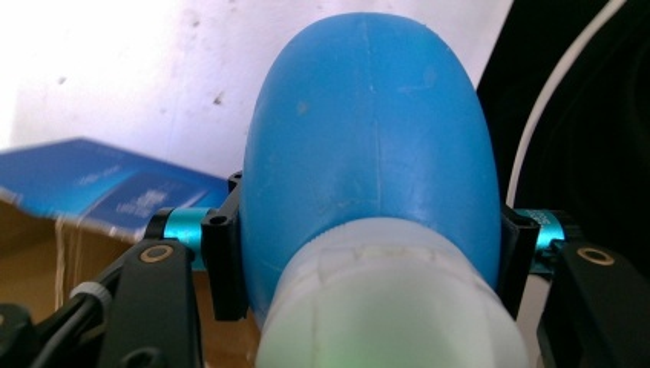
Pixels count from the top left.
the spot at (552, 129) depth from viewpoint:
0.424 meters
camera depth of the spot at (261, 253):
0.080 meters
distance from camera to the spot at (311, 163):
0.078 meters
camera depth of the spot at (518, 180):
0.461 meters
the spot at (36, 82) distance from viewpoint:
0.327 meters
